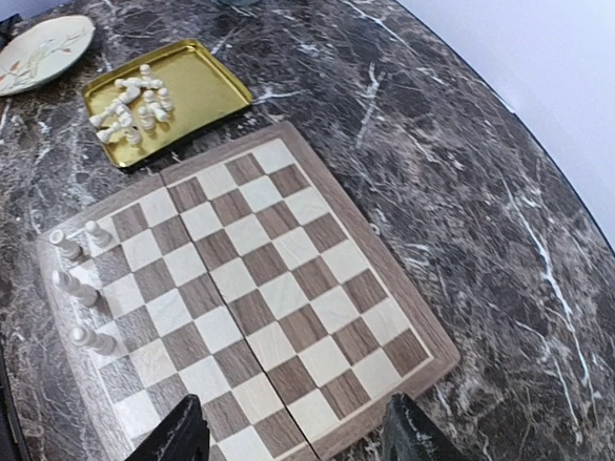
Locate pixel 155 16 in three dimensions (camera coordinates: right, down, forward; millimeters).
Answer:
(-248, -355, 486)

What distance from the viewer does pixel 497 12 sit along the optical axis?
43.4cm

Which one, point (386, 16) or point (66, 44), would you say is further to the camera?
point (386, 16)

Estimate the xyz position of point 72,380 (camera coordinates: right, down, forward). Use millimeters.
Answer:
(-203, 131, 247)

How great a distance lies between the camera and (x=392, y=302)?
0.290 m

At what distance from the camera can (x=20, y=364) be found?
0.242m

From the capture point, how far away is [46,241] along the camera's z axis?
276 millimetres

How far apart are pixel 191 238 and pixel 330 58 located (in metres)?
0.327

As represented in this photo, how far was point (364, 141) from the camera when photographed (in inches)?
15.69

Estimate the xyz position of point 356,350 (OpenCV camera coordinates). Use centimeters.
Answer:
(3.9, 9.3, 26.9)

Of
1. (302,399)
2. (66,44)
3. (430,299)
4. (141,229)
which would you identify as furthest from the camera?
(66,44)

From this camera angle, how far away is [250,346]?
10.28 inches

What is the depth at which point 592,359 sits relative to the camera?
0.308 m

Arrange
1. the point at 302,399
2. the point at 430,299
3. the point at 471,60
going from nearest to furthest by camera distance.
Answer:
the point at 302,399, the point at 430,299, the point at 471,60

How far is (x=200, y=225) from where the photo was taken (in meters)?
0.300

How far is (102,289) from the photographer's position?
0.264 metres

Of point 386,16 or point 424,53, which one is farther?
point 386,16

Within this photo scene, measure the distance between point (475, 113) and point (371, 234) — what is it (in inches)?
10.96

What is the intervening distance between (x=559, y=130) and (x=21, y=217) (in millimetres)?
709

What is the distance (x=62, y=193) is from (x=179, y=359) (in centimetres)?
22.9

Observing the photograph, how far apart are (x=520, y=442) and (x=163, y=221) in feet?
1.299

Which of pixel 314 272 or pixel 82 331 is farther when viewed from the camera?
pixel 314 272

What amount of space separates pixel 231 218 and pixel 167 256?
64mm
